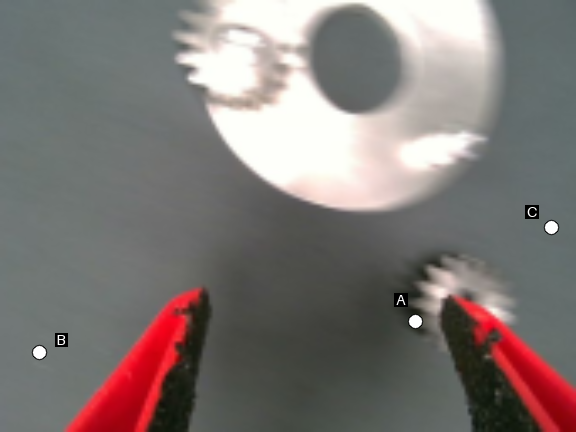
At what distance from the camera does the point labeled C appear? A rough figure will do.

18 centimeters.

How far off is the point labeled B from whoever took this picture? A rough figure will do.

14 centimeters.

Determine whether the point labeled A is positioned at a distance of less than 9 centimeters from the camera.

No.

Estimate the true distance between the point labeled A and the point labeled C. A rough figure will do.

9 centimeters.

